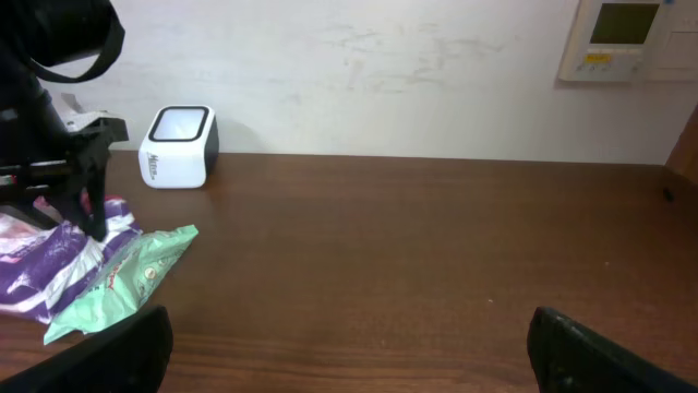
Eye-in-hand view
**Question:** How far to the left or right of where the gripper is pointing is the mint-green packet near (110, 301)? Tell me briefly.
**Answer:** Something like 7.5 in to the left.

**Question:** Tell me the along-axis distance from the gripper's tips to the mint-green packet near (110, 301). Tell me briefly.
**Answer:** 5.8 in along the approach axis.

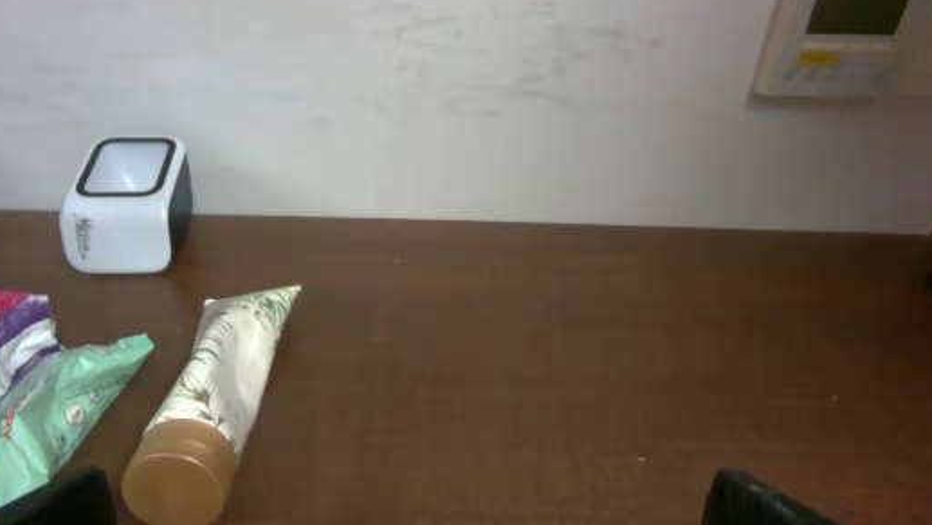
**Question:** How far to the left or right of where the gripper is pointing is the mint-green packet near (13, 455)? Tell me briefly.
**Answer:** Something like 7.4 in to the left.

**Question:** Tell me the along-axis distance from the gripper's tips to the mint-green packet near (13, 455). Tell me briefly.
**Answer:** 5.8 in along the approach axis.

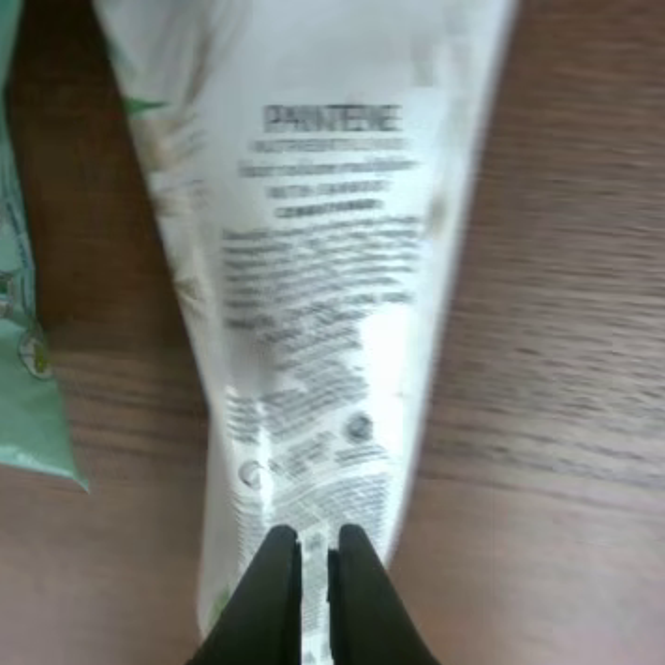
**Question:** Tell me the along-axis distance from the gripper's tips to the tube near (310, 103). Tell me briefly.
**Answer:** 1.8 in along the approach axis.

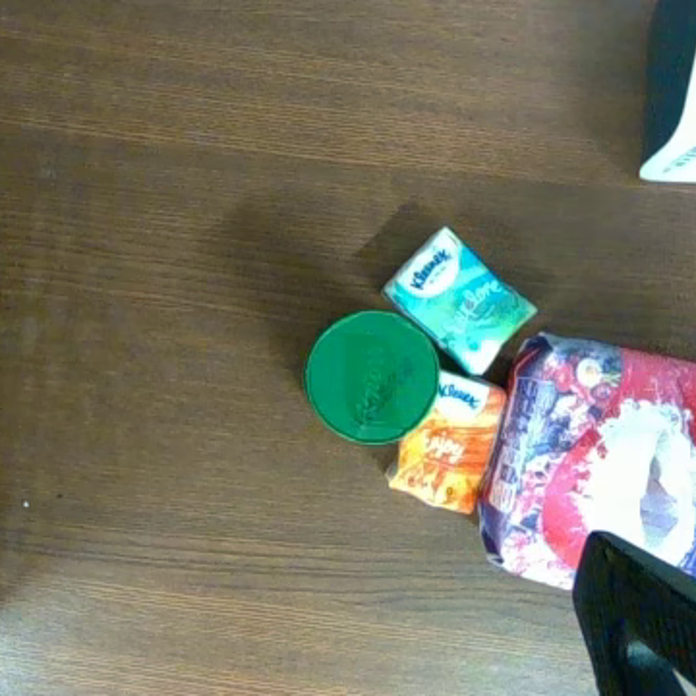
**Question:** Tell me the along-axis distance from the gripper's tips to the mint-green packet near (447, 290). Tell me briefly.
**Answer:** 10.6 in along the approach axis.

